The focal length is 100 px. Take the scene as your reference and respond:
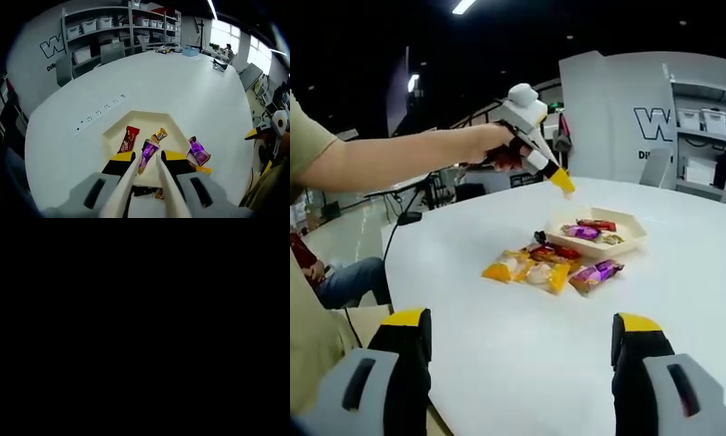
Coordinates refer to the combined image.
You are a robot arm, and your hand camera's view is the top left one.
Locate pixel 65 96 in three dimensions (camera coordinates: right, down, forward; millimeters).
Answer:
(-530, -84, 449)

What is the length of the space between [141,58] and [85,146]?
87.3 centimetres

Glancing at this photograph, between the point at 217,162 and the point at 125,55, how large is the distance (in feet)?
8.419

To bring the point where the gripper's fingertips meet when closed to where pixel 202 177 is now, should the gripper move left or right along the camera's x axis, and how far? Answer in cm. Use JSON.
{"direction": "right", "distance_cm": 4.4}

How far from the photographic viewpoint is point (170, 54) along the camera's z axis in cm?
97.5

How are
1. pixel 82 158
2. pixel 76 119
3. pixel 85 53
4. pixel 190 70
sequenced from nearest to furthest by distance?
1. pixel 82 158
2. pixel 76 119
3. pixel 190 70
4. pixel 85 53

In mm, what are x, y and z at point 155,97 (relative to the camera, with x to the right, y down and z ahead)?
(33, -45, 383)

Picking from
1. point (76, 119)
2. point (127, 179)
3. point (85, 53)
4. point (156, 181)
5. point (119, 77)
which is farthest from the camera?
point (85, 53)

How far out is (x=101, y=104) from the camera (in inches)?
14.40

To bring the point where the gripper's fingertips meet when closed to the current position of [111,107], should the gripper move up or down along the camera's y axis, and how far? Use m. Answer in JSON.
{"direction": "up", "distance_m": 0.058}

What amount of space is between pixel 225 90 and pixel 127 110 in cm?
56.8

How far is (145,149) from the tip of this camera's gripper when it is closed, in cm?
9.5

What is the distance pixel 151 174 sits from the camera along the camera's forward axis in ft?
0.590

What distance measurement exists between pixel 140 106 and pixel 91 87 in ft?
1.154

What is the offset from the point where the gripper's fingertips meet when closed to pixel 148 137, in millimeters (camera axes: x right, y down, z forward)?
(8, 28, 128)

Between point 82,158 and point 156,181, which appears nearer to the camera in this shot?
point 156,181

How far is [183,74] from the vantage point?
555 mm

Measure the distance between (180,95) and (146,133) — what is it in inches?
9.17

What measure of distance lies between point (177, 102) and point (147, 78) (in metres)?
0.236

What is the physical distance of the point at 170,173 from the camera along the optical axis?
6.1 centimetres

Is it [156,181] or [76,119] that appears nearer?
[156,181]

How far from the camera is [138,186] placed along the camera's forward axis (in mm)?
159

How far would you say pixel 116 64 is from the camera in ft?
2.482

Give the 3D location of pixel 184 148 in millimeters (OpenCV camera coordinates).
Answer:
(92, 96, 208)

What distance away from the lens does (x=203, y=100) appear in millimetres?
366

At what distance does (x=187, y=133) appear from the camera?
259 mm
